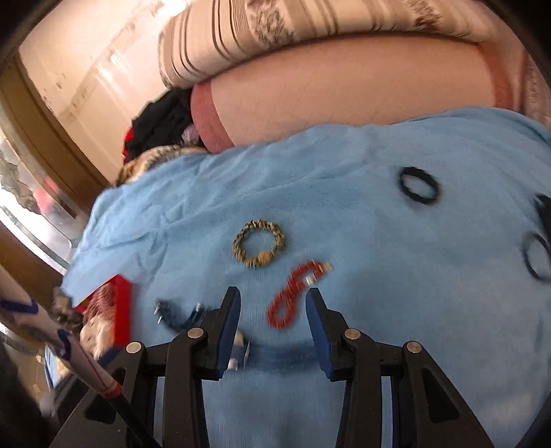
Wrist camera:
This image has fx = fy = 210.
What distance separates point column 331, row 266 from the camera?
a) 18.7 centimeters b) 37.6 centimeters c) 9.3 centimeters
a

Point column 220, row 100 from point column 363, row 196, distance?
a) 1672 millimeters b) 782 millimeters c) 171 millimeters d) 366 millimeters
d

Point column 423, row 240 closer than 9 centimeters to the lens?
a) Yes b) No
b

